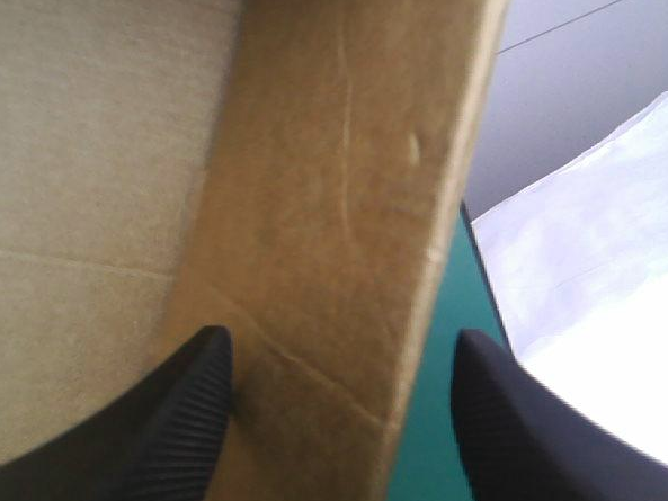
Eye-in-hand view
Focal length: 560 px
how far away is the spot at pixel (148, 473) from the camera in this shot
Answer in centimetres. 7.5 cm
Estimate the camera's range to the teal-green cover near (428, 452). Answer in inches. 8.7 in
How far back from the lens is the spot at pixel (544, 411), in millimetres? 88 mm
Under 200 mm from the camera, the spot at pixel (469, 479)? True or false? True
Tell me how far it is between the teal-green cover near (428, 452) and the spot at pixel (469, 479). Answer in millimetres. 112 mm
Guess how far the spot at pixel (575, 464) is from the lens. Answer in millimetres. 74 mm
